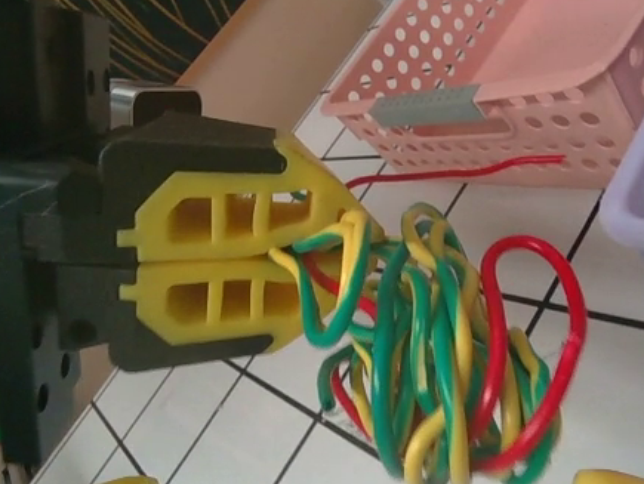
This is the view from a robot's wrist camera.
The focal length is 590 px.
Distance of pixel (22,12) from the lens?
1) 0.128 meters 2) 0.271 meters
1
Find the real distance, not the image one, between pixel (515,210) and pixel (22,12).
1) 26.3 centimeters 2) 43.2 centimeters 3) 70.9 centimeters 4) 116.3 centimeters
1
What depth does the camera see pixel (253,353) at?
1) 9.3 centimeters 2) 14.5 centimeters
2
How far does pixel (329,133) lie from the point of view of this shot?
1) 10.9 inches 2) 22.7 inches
2
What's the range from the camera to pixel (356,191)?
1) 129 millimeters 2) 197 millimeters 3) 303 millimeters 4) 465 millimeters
4
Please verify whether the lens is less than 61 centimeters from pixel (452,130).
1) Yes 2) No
1
